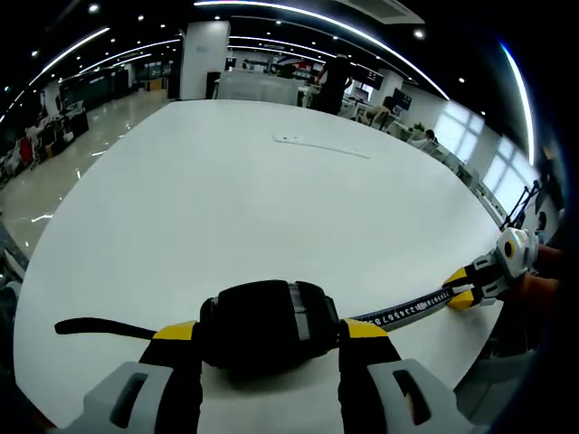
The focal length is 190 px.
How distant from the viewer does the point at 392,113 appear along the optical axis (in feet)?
7.960

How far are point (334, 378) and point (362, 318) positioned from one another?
65mm

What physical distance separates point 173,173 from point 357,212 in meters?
0.310

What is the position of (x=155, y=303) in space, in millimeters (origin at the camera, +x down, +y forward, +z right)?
(68, 138, -114)

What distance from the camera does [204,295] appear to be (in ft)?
0.518

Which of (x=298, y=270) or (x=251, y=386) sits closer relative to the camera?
(x=251, y=386)

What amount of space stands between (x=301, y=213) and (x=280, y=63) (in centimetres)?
569.7

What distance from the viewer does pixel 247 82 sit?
842mm

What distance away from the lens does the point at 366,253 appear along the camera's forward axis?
0.767ft

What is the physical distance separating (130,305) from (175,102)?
0.931m

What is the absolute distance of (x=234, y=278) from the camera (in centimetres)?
17.6

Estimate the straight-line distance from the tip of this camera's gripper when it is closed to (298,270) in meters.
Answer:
0.084

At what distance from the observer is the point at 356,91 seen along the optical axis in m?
2.733

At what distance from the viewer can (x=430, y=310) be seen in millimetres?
182

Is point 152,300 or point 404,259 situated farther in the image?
point 404,259

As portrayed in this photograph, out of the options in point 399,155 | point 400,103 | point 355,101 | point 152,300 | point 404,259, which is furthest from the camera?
point 355,101

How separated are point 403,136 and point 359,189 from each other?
12.190ft

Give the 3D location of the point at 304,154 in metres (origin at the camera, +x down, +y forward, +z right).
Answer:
(-0.169, 0.408, 0.055)

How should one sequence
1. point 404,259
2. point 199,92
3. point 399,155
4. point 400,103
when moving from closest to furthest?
point 404,259, point 399,155, point 400,103, point 199,92

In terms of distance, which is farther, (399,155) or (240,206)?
(399,155)

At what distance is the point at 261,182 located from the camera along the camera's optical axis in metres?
0.295

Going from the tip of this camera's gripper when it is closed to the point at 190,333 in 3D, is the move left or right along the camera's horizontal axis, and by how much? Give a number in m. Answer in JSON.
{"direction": "left", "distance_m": 0.051}

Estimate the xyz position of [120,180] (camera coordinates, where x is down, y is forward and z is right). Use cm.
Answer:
(-8.3, 23.7, -27.3)

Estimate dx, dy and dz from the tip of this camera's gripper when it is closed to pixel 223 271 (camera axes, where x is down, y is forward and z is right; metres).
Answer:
(-0.017, 0.063, -0.058)

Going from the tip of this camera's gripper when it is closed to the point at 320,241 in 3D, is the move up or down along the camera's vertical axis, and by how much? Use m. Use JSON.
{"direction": "up", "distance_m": 0.043}

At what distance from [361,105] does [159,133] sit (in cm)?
363.2

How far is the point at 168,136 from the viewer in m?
0.369
